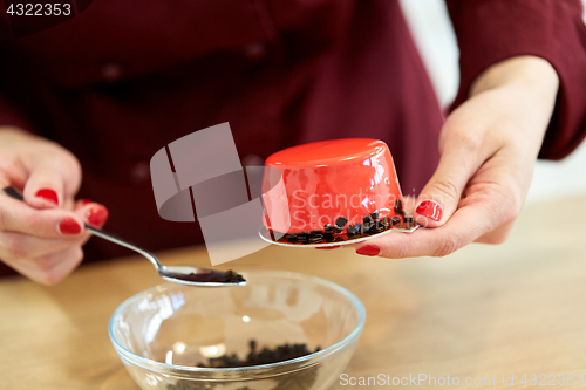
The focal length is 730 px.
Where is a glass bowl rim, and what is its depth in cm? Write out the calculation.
Location: (251, 368)
Edge pixels: (115, 347), (363, 321)
Size in pixels = √((363 - 115)² + (347 - 321)²) = 249 px
Actual size ≈ 13.1 cm
Distance from the camera = focal length × actual size / size in pixels = 730 × 13.1 / 249 = 38.4 cm
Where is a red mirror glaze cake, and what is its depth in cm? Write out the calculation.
Location: (332, 189)
Edge pixels: (263, 197), (397, 180)
Size in pixels = √((397 - 263)² + (197 - 180)²) = 135 px
Actual size ≈ 7.7 cm
Distance from the camera = focal length × actual size / size in pixels = 730 × 7.7 / 135 = 41.6 cm
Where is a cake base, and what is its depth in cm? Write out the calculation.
Location: (334, 241)
Edge pixels: (263, 239), (418, 226)
Size in pixels = √((418 - 263)² + (239 - 226)²) = 156 px
Actual size ≈ 8.7 cm
Distance from the camera = focal length × actual size / size in pixels = 730 × 8.7 / 156 = 40.7 cm
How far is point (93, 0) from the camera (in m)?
0.53
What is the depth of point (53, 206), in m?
0.48
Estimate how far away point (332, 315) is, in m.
0.46
